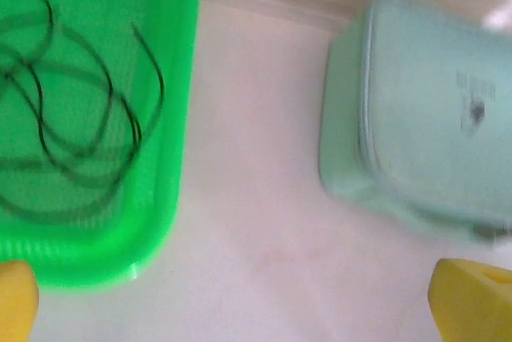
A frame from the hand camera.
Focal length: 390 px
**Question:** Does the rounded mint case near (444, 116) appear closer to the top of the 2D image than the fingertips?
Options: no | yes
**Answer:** yes

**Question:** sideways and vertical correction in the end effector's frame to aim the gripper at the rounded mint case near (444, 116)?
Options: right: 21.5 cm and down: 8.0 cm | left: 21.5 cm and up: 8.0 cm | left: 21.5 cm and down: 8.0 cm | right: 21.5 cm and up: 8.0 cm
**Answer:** right: 21.5 cm and down: 8.0 cm

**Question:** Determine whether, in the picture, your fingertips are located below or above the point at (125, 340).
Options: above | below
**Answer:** above

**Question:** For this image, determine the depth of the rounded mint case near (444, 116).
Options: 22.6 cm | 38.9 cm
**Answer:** 38.9 cm

